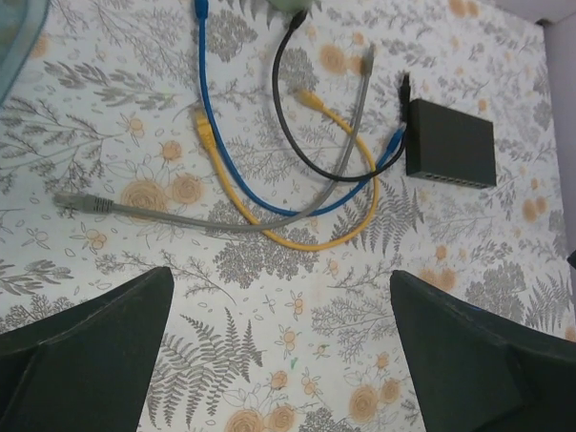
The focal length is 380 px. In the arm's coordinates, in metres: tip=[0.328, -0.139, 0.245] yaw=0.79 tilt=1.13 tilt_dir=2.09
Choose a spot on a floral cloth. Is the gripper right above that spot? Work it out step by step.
Floral cloth: pixel (281, 362)
Going straight down, the gripper lands at: (162, 289)
Offset right in the image ~ 0.125 m
Offset up in the image ~ -0.072 m
Image right, in the arm's axes = (cos(yaw), sin(yaw)) = (cos(0.79), sin(0.79)) = (0.704, 0.710)
Image up, in the arm's axes = (-sin(yaw), cos(yaw)) = (-0.710, 0.704)
Move = offset right * image right + offset up * image up = 0.125 * (0.704, 0.710) + (-0.072) * (-0.710, 0.704) = (0.139, 0.038) m
Goal = tip + move = (0.328, -0.139) + (0.139, 0.038) = (0.467, -0.101) m
Distance to move = sqrt(0.139**2 + 0.038**2) = 0.144 m
Lined up (within 0.02 m)? 0.144 >= 0.02, so no
